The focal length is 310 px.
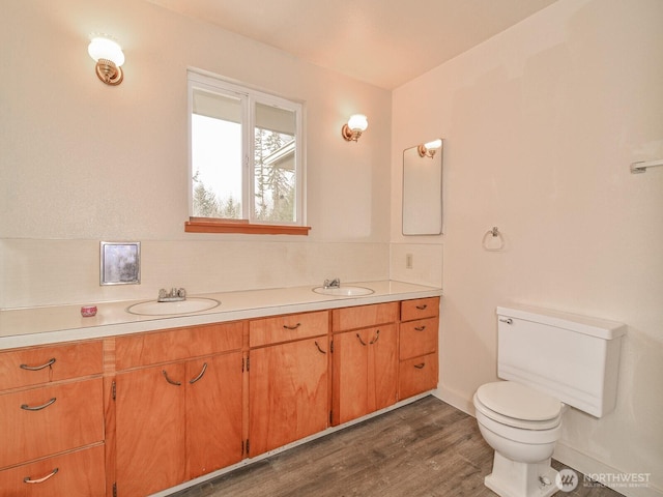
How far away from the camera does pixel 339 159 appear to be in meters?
2.57

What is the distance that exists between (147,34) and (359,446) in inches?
106

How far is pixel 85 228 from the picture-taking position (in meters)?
1.68

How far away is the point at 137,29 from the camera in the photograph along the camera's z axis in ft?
5.83

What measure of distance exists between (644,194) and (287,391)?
2.03 m

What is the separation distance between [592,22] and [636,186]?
2.94 ft

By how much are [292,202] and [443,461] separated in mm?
1900

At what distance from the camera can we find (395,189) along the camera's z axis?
9.35ft

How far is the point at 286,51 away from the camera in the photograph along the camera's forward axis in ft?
7.44

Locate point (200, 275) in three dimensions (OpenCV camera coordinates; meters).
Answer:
(-0.82, 0.17, 1.97)

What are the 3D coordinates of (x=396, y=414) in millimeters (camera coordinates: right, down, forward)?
(457, 1175, 2213)

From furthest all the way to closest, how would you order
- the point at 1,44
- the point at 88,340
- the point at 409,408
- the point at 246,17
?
the point at 409,408 > the point at 246,17 > the point at 1,44 > the point at 88,340

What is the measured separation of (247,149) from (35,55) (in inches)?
43.7

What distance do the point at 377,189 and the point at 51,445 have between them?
253 centimetres

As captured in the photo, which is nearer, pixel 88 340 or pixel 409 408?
pixel 88 340

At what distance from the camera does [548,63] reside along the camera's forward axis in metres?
1.80

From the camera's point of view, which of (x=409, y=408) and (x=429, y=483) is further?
(x=409, y=408)

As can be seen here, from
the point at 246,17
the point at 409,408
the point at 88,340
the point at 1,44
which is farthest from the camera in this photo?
the point at 409,408

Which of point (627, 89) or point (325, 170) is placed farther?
point (325, 170)

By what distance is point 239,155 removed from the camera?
215cm

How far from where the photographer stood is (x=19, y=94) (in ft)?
5.01

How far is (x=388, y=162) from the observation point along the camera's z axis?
2875 millimetres

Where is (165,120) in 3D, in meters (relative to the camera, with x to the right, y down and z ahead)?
(-1.00, -0.77, 1.88)
